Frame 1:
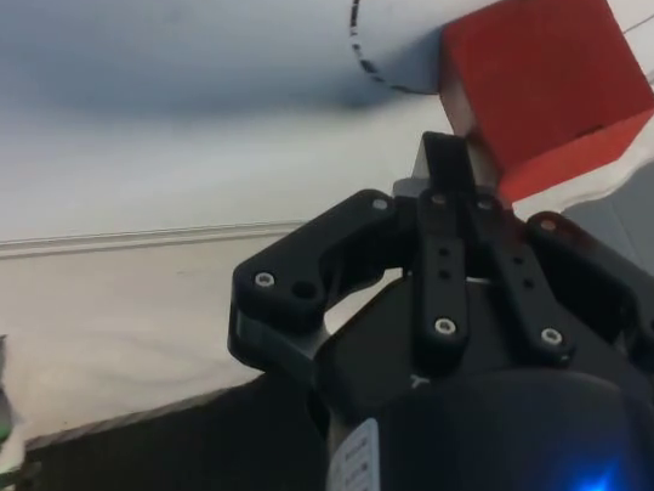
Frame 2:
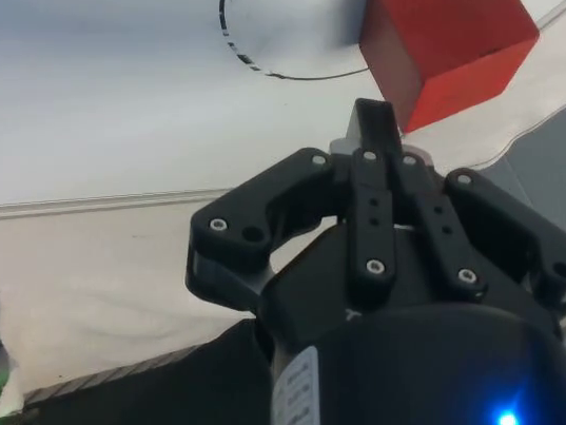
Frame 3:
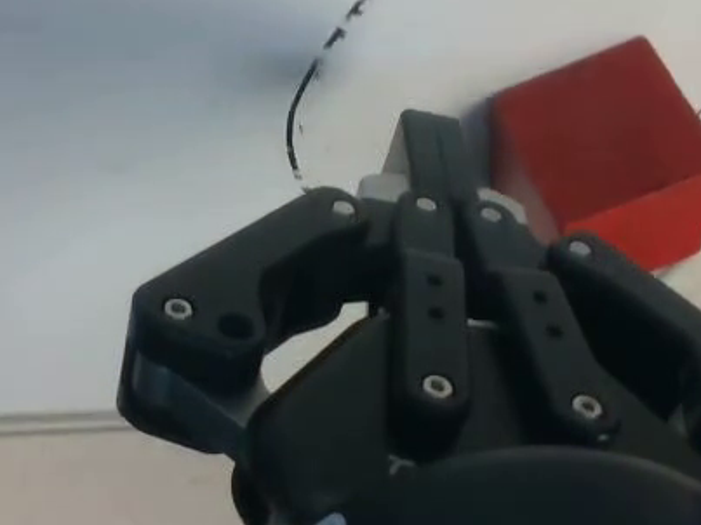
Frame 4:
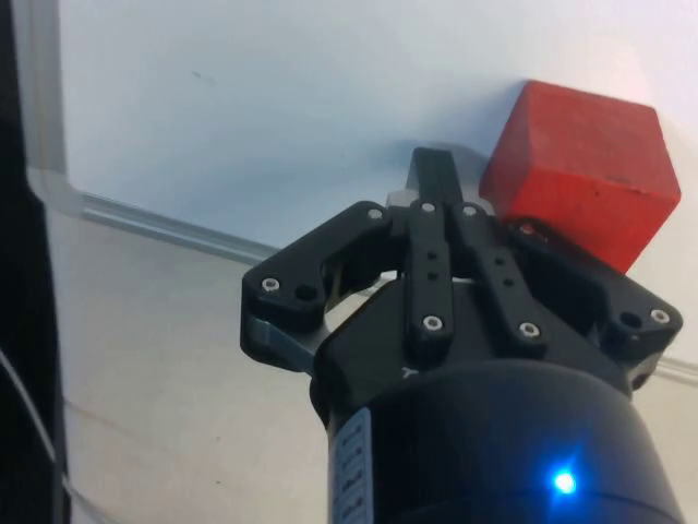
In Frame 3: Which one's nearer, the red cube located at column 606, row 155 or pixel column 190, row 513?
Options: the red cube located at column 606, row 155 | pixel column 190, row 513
the red cube located at column 606, row 155

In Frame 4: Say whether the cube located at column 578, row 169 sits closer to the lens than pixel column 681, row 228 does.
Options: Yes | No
Yes

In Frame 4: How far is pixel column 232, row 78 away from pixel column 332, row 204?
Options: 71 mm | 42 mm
71 mm

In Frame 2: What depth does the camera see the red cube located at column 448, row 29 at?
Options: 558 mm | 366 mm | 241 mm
241 mm

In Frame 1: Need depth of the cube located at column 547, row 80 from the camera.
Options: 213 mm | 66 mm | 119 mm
213 mm

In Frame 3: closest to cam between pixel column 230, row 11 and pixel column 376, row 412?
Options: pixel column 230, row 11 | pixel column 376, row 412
pixel column 376, row 412

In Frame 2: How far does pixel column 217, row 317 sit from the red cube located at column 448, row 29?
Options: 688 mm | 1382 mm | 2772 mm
688 mm

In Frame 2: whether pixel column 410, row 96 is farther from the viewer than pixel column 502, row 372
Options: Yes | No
Yes

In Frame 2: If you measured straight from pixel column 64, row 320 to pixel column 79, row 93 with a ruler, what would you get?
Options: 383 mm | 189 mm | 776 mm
383 mm

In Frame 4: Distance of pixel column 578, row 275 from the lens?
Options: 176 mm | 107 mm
176 mm

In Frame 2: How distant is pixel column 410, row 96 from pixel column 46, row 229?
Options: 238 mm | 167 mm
238 mm

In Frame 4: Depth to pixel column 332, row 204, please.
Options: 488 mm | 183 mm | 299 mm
299 mm

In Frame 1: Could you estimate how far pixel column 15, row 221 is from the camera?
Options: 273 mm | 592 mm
273 mm

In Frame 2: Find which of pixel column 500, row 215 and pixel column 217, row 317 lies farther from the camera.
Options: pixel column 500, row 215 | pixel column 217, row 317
pixel column 217, row 317

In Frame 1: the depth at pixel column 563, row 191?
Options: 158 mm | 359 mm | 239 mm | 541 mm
541 mm

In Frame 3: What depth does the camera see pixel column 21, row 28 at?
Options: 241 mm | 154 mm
241 mm

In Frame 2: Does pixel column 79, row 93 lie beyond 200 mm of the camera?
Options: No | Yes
Yes

